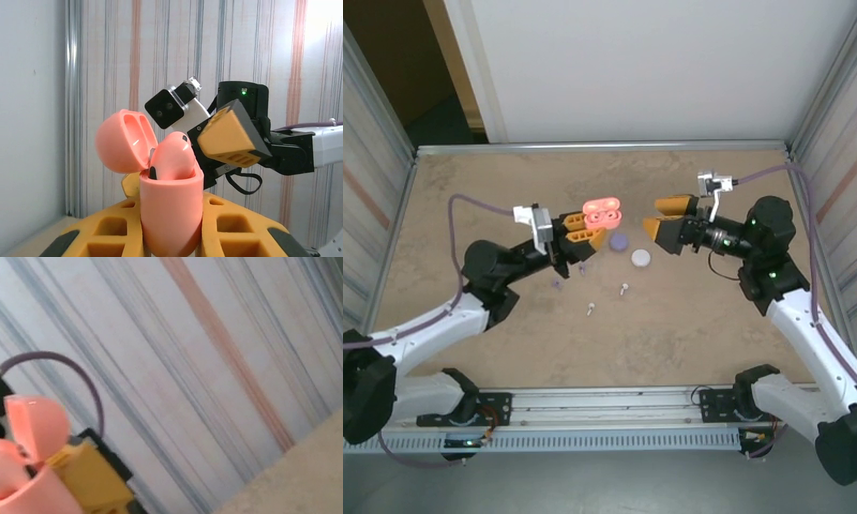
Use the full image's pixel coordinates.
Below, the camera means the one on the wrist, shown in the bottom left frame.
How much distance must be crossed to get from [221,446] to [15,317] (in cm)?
45.3

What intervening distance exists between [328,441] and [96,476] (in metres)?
0.674

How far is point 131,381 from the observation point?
0.800 metres

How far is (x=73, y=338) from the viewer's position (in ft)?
2.517

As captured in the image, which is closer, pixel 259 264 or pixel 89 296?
pixel 89 296

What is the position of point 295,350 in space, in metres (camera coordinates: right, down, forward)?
(0.256, -0.070, 0.878)

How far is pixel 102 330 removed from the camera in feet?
2.556

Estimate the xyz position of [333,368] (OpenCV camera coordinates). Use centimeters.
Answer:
(34.7, -3.7, 90.3)

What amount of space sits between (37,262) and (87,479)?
648 millimetres

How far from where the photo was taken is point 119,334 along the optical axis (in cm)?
78.7

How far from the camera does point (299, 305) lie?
2.851ft

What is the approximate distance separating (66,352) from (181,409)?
0.239 meters

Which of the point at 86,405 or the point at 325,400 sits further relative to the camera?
the point at 325,400

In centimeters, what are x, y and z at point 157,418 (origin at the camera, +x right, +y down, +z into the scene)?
(-2.6, 6.5, 82.0)

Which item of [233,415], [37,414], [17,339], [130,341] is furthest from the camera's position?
[233,415]

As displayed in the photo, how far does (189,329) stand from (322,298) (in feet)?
0.944

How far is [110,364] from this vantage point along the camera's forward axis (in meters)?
0.787

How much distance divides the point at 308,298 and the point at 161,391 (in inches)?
13.98

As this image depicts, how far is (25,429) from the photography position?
0.450 ft

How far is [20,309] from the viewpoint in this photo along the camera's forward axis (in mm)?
741

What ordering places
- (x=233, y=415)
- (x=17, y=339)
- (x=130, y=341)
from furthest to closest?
(x=233, y=415) → (x=130, y=341) → (x=17, y=339)

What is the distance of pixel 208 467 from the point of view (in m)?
0.854

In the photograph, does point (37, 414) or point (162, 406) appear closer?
point (37, 414)
